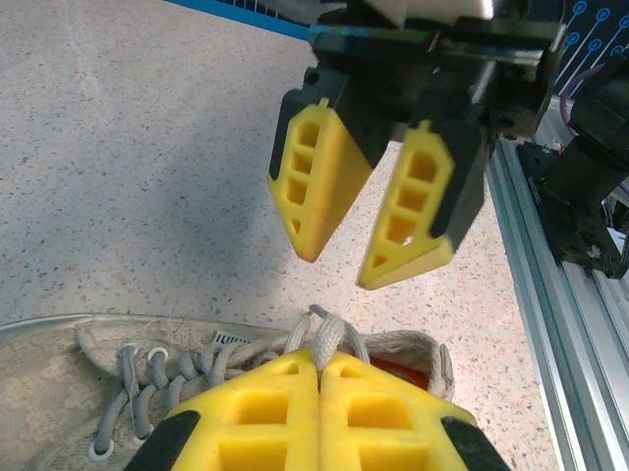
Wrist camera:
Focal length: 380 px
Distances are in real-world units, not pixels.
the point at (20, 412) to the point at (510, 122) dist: 233 mm.
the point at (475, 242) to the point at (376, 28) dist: 258 mm.
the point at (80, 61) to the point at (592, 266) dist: 572 mm.
